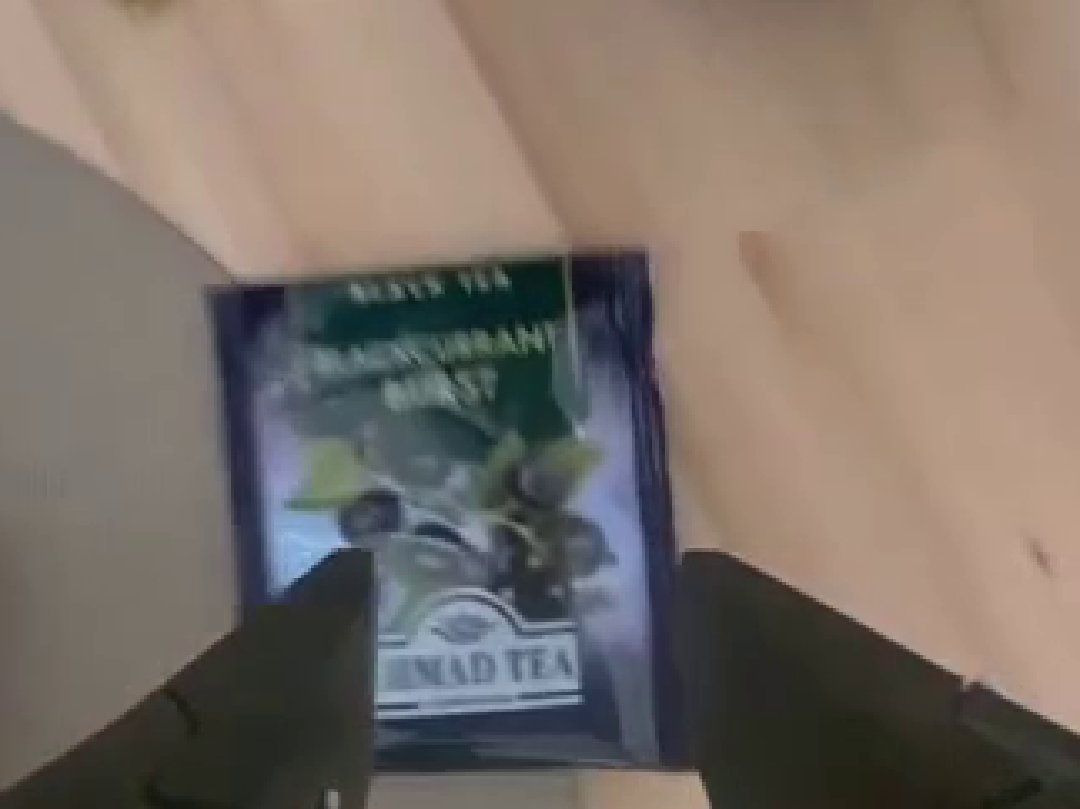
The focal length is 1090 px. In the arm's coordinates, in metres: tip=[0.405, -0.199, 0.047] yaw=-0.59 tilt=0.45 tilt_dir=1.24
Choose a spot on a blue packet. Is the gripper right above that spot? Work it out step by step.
Blue packet: at (443, 513)
Where the gripper would land: (552, 564)
Error right in the picture ≈ -0.016 m
Error up in the picture ≈ 0.007 m
Picture right, in the arm's axes = (cos(yaw), sin(yaw)) = (cos(-0.59), sin(-0.59)) = (0.831, -0.556)
Picture up, in the arm's axes = (-sin(yaw), cos(yaw)) = (0.556, 0.831)
Move = error right × picture right + error up × picture up = -0.016 × (0.831, -0.556) + 0.007 × (0.556, 0.831) = (-0.009, 0.015) m
Target = tip + move = (0.405, -0.199) + (-0.009, 0.015) = (0.396, -0.184) m
Length of the move = √((-0.009)² + 0.015²) = 0.017 m
Lined up (within 0.02 m)? 0.017 < 0.02, so yes
